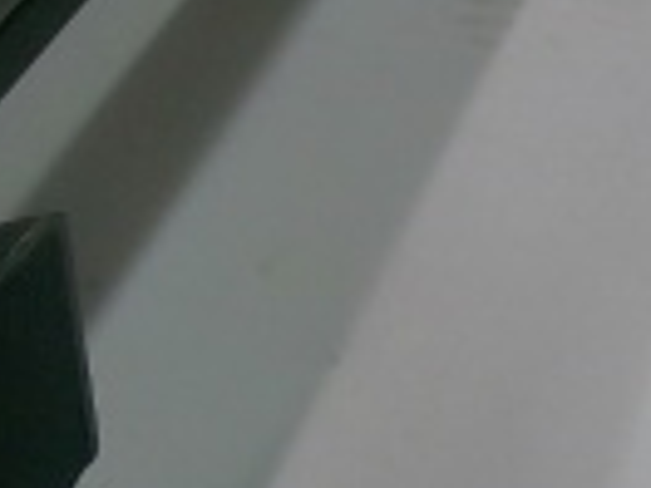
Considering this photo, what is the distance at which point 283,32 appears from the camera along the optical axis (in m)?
0.42

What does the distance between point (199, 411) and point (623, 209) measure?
0.481 ft

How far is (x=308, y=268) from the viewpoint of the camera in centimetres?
35.2

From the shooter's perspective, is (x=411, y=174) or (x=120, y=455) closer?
(x=120, y=455)

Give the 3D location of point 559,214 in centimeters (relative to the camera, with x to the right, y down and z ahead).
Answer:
(7.7, -1.0, 34.4)

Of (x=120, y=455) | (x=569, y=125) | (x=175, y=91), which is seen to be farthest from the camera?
(x=175, y=91)

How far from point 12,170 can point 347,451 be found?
0.553 feet

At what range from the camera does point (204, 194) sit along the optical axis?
377mm

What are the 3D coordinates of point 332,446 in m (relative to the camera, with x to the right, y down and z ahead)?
(0.003, 0.058, 0.315)

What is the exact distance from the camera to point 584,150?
0.36 meters

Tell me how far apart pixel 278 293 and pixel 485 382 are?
2.91 inches

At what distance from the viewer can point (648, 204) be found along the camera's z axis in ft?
1.11

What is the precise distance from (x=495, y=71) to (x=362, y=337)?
0.12 metres

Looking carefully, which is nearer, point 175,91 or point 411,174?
point 411,174

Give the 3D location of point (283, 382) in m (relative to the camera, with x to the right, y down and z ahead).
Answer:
(-0.011, 0.041, 0.330)

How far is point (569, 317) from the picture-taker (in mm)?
322

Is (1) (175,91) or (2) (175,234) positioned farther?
(1) (175,91)

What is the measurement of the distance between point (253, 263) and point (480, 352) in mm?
82

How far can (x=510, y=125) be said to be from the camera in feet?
1.21

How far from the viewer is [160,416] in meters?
0.33

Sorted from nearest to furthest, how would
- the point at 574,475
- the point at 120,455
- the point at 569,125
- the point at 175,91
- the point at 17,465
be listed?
1. the point at 17,465
2. the point at 574,475
3. the point at 120,455
4. the point at 569,125
5. the point at 175,91

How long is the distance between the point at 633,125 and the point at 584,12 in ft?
0.19

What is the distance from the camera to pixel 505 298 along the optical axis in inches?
13.04
